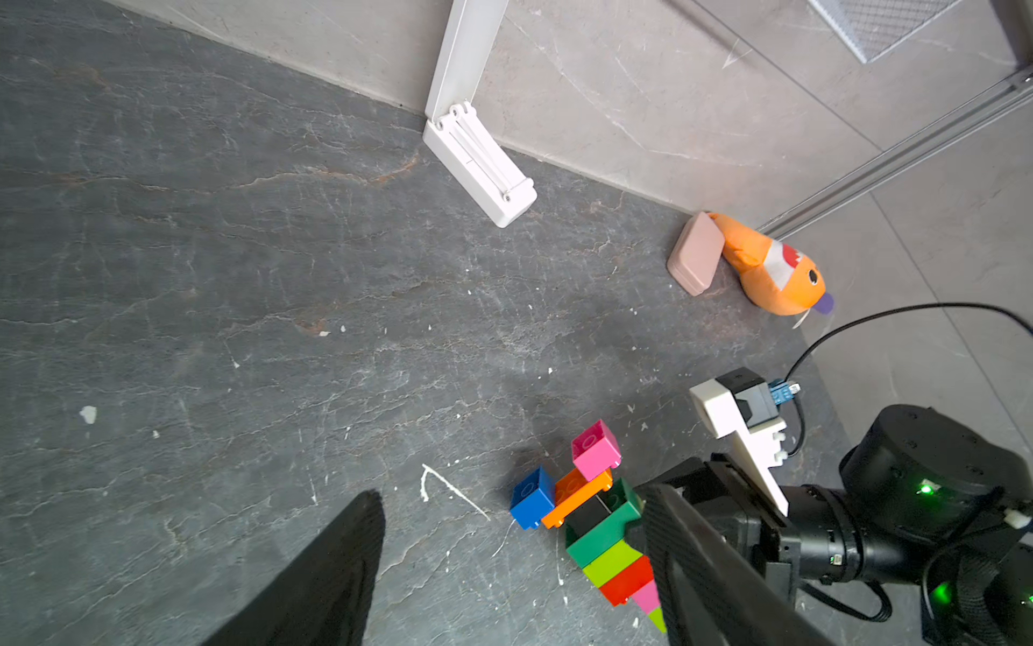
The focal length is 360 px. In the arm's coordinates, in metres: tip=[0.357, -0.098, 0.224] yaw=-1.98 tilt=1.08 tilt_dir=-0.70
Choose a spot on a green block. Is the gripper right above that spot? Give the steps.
Green block: at (607, 540)
Going straight down, the gripper lands at: (374, 528)
Error right in the picture ~ 0.165 m
Error up in the picture ~ -0.006 m
Picture right, in the arm's axes = (cos(yaw), sin(yaw)) = (cos(-1.98), sin(-1.98)) = (-0.398, -0.917)
Picture up, in the arm's axes = (-sin(yaw), cos(yaw)) = (0.917, -0.398)
Move = error right * picture right + error up * picture up = 0.165 * (-0.398, -0.917) + (-0.006) * (0.917, -0.398) = (-0.071, -0.149) m
New position = tip + move = (0.357, -0.098) + (-0.071, -0.149) = (0.286, -0.247) m
Length of the move = sqrt((-0.071)**2 + (-0.149)**2) = 0.165 m
Lined up (within 0.02 m)? 0.165 >= 0.02, so no
